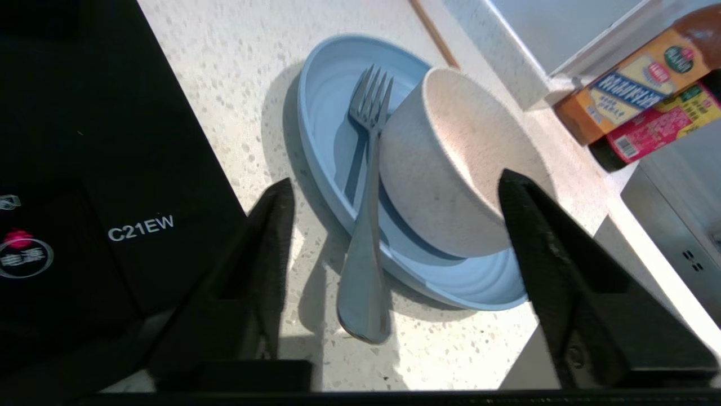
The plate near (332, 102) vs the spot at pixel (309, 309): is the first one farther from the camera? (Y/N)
Y
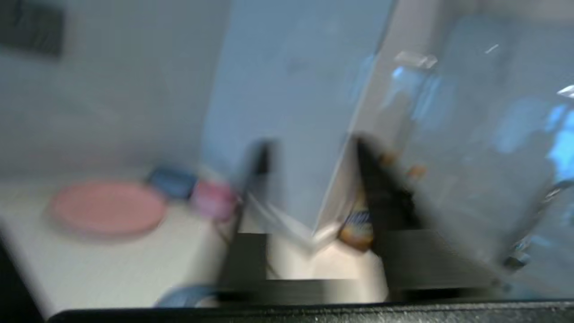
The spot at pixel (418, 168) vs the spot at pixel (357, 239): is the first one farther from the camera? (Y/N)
Y
